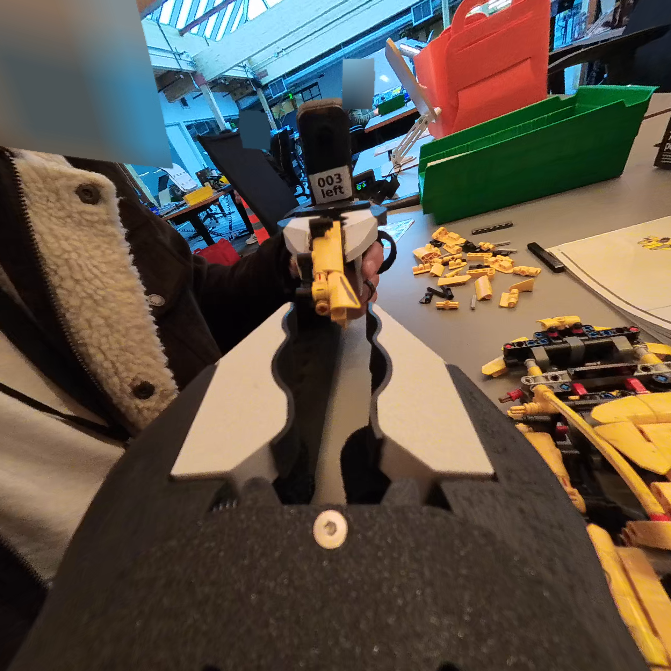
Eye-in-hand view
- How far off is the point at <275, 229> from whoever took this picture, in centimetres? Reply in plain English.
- 107.8 centimetres or so.
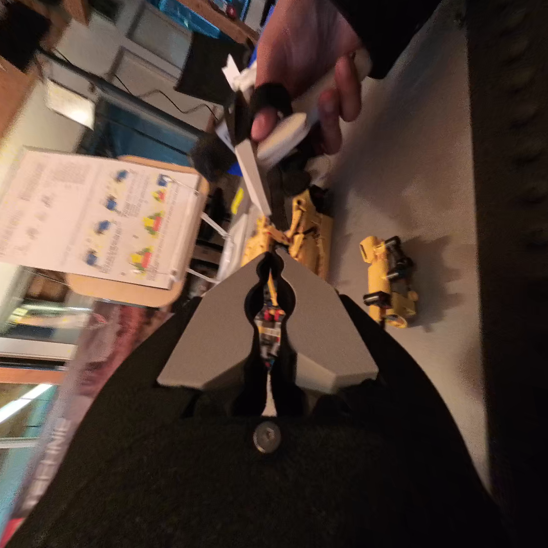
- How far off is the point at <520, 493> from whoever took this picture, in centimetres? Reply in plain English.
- 8.8 centimetres or so.
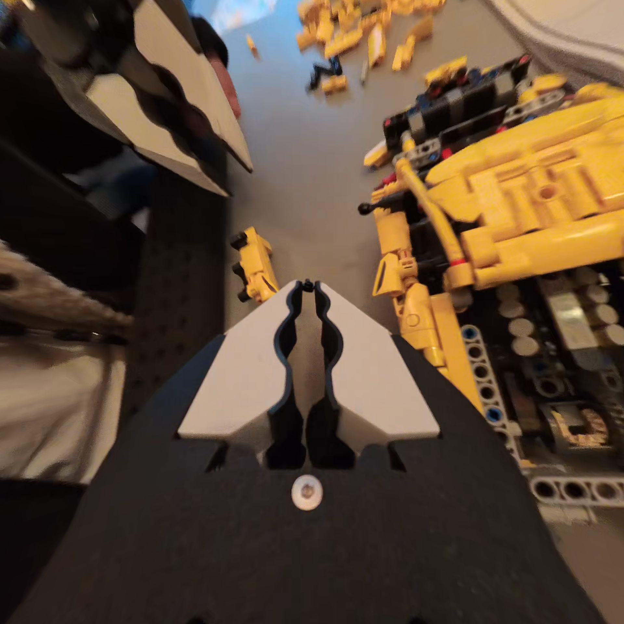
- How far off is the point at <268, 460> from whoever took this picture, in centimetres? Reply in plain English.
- 17.3 centimetres or so.
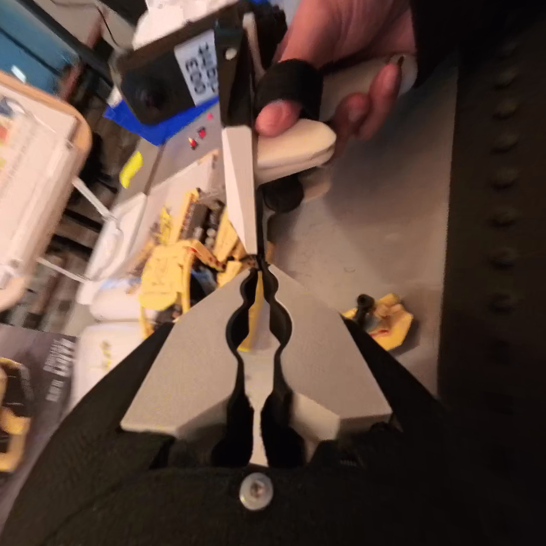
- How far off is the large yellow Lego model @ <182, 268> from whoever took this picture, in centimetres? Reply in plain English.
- 23.0 centimetres or so.
